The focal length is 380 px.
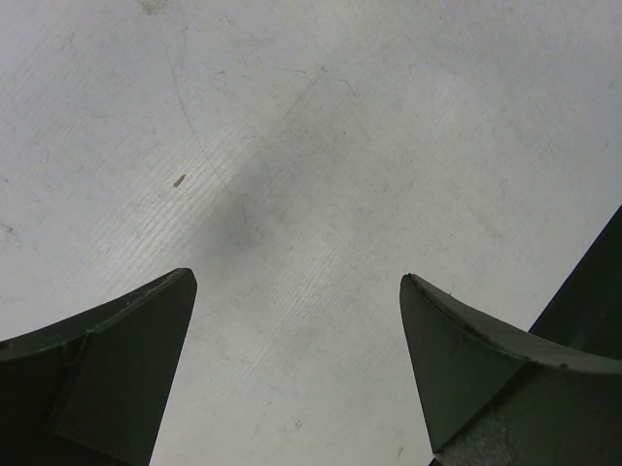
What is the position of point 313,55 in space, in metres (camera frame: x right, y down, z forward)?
(0.004, -0.146, 0.305)

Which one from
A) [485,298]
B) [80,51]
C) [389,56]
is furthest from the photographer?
[485,298]

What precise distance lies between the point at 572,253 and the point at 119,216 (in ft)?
1.380

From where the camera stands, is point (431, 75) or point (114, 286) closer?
point (114, 286)

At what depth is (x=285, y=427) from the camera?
1.089 ft

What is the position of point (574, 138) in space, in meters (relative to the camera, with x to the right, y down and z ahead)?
(0.258, -0.096, 0.367)

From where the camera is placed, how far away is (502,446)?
2.85 inches

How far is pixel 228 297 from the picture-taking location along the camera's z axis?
0.310 m

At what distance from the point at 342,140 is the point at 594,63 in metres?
0.265

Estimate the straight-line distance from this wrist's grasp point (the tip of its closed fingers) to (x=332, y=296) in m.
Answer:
0.185

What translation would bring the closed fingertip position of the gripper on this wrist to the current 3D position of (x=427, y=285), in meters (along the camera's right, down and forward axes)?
(0.044, -0.001, -0.022)

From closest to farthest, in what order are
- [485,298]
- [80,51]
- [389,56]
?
[80,51]
[389,56]
[485,298]

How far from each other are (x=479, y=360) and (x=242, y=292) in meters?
0.250

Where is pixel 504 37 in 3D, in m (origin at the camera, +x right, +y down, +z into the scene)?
(0.176, -0.180, 0.340)

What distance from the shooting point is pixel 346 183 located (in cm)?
32.2

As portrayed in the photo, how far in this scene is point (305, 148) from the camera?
1.021 ft

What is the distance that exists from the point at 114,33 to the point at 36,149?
101 mm

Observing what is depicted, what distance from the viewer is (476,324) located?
0.304 feet

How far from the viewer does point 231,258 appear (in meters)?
0.307

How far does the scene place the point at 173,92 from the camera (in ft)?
0.937

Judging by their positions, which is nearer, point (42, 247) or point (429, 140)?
point (42, 247)

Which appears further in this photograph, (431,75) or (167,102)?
(431,75)

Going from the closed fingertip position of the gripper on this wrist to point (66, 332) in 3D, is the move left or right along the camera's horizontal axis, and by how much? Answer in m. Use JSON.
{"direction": "left", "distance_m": 0.050}

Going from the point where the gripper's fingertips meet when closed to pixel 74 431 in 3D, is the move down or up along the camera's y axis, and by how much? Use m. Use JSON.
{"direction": "down", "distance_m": 0.022}

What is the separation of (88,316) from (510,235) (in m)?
0.365

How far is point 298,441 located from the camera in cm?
33.6

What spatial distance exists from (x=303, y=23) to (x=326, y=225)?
0.162m
